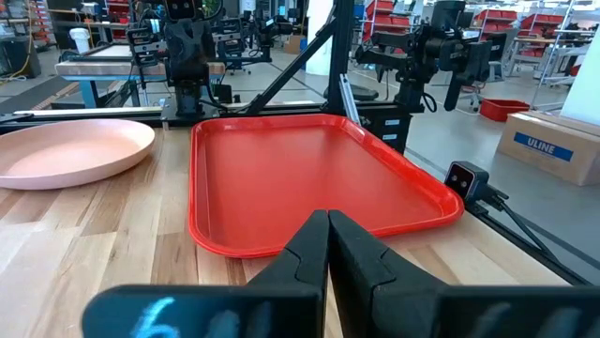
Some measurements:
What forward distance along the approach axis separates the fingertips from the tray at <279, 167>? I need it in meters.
about 0.391 m

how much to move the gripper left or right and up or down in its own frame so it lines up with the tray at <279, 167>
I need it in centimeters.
4.9 cm to the left / 11.4 cm down

